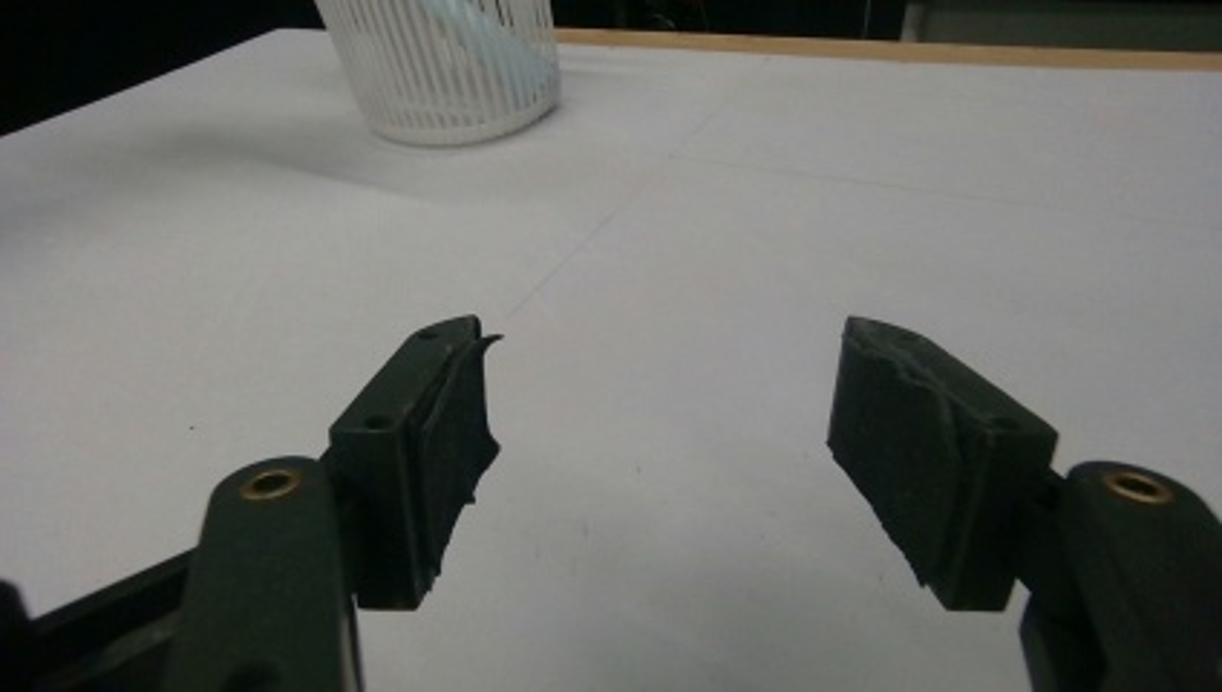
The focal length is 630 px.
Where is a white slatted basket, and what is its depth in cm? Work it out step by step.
Location: (451, 67)
Edges: (347, 72), (557, 72)
Span in the image = 557 - 347 = 210 px
Real span ~ 11.5 cm
Distance = focal length * real span / span in the image = 630 * 11.5 / 210 = 34.5 cm
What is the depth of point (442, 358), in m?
0.084
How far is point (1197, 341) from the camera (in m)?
0.184
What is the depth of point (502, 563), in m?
0.157
